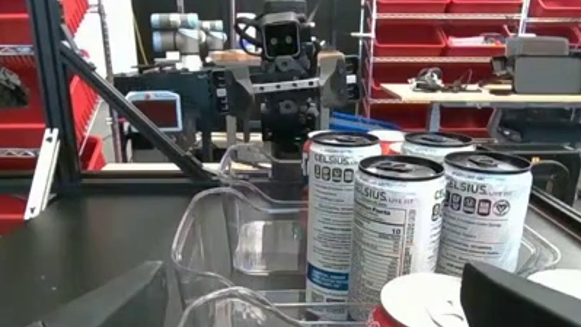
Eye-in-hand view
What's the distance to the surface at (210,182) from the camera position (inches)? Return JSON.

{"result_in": 30.0}

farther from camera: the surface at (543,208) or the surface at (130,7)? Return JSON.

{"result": "surface at (130,7)"}

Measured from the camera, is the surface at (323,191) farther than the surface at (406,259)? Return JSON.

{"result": true}

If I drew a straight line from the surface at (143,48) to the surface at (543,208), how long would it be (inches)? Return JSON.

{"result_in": 141.1}

